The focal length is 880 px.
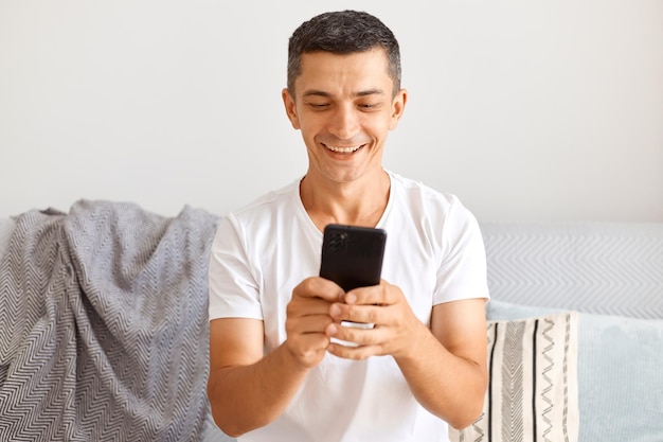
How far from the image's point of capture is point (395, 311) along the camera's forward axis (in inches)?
45.9

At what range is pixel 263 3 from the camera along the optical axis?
2.46 m

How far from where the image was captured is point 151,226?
2316 millimetres

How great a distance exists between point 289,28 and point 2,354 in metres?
1.15

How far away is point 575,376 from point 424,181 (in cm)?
80

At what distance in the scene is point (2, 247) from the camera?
2.22 metres

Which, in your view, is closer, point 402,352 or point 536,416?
point 402,352

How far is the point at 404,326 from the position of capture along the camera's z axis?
46.8 inches

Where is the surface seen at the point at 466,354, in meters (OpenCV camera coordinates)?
(0.21, 0.21, 1.40)

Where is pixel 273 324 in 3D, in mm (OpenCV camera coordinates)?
(-95, 170, 1442)

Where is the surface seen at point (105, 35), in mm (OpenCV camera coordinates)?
(-644, -528, 2508)

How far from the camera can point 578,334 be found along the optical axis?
6.47 ft

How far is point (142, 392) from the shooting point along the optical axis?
2.08 meters

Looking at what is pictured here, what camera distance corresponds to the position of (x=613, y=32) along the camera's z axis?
237cm

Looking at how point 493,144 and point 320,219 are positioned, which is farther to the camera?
point 493,144

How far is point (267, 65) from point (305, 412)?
1.30 metres

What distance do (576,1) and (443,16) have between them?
0.36m

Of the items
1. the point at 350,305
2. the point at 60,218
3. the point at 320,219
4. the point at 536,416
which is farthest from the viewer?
the point at 60,218

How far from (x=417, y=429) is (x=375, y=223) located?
35cm

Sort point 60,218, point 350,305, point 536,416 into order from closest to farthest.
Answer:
1. point 350,305
2. point 536,416
3. point 60,218

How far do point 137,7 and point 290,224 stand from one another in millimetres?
1260

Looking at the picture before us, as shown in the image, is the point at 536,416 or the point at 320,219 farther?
the point at 536,416

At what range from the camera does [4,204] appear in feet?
8.54
